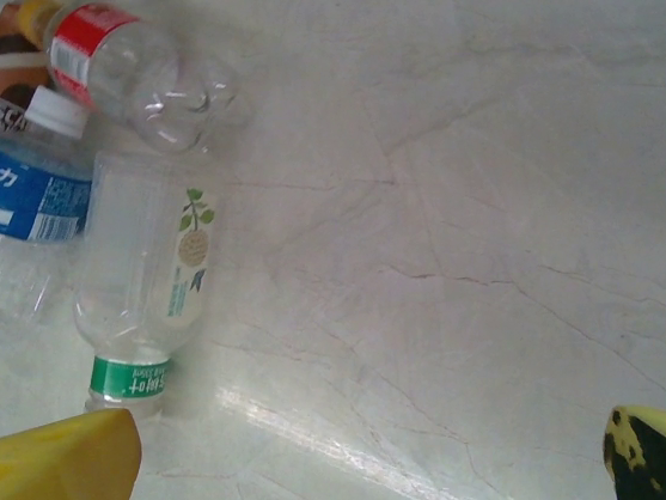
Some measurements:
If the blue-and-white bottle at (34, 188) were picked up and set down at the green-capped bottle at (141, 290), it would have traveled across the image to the right.
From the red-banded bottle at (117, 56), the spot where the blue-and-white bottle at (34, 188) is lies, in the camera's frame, 6 cm left, 7 cm down and 2 cm forward.
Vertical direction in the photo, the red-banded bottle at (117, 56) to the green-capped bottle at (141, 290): down.
